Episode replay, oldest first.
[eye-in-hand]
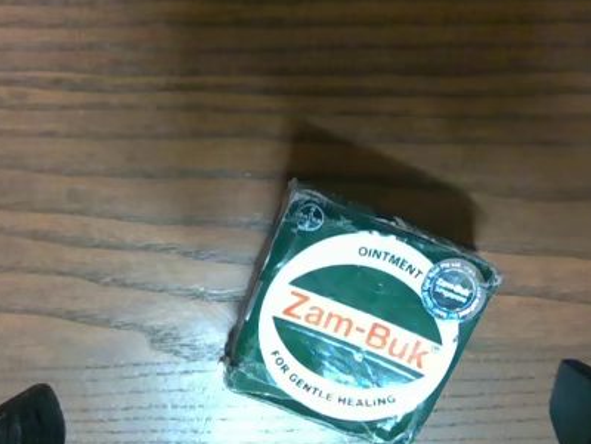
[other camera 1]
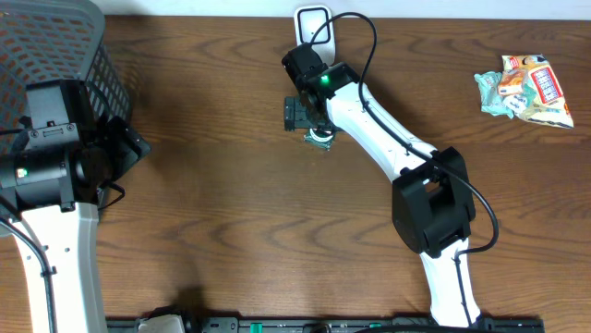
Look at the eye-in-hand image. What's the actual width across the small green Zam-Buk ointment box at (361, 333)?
about 6.0 cm

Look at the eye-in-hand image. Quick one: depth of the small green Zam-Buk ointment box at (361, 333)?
about 13.6 cm

